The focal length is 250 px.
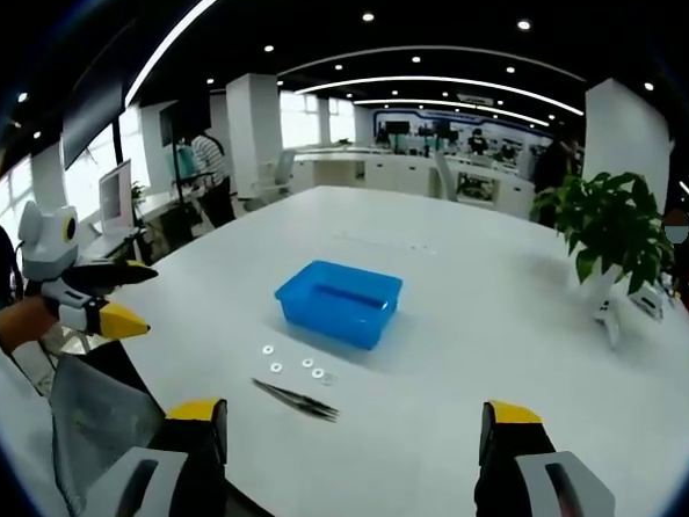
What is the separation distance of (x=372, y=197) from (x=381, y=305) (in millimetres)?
737

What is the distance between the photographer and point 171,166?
57.64 inches

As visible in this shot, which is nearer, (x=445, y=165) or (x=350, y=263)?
(x=350, y=263)

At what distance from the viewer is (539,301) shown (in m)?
0.39

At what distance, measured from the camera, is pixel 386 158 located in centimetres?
266.8

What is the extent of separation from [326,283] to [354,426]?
26.8 centimetres

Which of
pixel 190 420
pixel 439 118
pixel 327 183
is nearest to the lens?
pixel 190 420

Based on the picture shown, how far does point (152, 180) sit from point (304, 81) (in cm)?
364.9

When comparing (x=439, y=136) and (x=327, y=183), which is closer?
(x=327, y=183)

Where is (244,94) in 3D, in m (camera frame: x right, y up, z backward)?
(-1.662, 2.780, -3.176)

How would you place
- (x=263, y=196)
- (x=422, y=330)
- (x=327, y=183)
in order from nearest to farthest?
(x=422, y=330), (x=263, y=196), (x=327, y=183)

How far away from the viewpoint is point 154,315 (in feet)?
1.30

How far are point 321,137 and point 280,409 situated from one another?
6.40 metres

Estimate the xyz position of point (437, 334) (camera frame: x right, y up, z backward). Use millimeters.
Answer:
(142, -113, -340)

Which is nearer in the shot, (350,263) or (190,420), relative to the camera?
(190,420)

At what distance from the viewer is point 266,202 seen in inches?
90.12

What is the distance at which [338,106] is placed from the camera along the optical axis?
555.7 centimetres

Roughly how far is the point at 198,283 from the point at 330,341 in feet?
1.18

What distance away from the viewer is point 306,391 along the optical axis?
0.875 ft

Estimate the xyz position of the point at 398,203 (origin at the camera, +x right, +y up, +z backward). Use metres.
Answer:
(0.217, 0.227, -0.970)

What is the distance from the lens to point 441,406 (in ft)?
0.77

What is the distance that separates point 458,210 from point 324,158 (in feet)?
8.99

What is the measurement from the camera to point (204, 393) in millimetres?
253
